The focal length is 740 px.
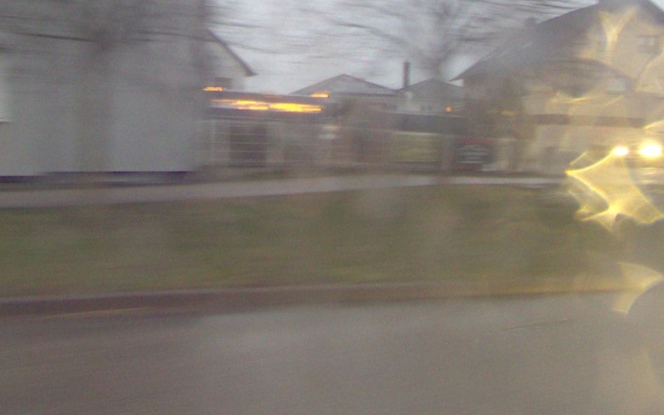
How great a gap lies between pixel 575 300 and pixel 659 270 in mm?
2127

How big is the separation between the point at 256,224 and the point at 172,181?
6786 mm

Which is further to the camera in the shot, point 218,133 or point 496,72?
point 218,133

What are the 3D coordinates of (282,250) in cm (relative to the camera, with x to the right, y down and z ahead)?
(-59, 48, 871)

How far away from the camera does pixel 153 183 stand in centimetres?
1555

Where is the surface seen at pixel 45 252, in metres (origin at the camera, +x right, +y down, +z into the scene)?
(-3.04, 0.49, 7.63)

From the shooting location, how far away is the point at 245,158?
18.4 meters

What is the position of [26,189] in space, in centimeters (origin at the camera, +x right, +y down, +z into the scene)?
(-588, -30, 1369)

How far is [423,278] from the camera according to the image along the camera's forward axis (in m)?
7.97

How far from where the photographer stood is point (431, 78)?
14284 mm

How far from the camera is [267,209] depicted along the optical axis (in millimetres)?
11692

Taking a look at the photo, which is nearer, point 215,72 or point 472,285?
point 472,285

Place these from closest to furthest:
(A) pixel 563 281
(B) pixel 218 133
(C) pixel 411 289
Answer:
1. (C) pixel 411 289
2. (A) pixel 563 281
3. (B) pixel 218 133

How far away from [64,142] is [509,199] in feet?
30.3

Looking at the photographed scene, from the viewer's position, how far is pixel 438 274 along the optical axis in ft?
26.9

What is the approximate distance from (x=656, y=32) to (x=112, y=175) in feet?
159

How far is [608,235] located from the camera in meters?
11.4

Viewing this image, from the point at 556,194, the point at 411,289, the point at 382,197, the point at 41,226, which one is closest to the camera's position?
the point at 411,289

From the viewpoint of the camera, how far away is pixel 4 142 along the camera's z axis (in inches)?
562

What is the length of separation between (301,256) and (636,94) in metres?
52.1

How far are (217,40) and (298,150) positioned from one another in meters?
9.33

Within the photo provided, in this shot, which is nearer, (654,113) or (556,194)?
(556,194)

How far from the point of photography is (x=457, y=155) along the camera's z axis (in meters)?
23.1
